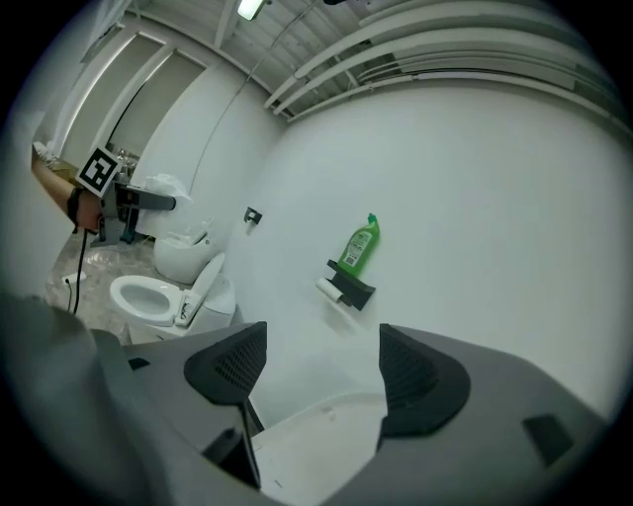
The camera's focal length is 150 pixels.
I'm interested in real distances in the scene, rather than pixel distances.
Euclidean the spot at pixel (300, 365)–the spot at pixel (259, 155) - 257 centimeters.
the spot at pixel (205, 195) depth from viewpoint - 173 centimeters.
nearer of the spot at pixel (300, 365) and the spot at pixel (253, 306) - The spot at pixel (300, 365).
